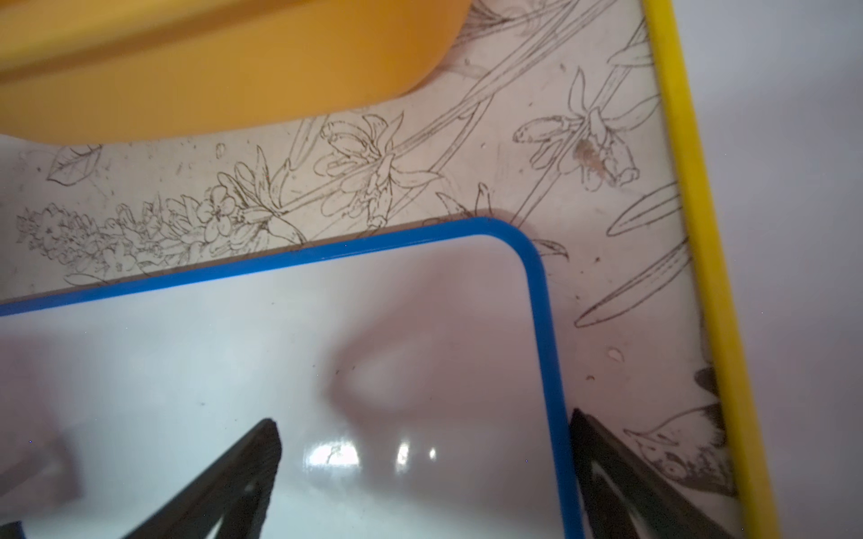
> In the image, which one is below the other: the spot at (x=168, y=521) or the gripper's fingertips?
the spot at (x=168, y=521)
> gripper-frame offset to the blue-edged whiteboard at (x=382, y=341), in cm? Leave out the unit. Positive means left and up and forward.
[2, 1, 3]
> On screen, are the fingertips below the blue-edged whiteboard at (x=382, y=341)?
yes
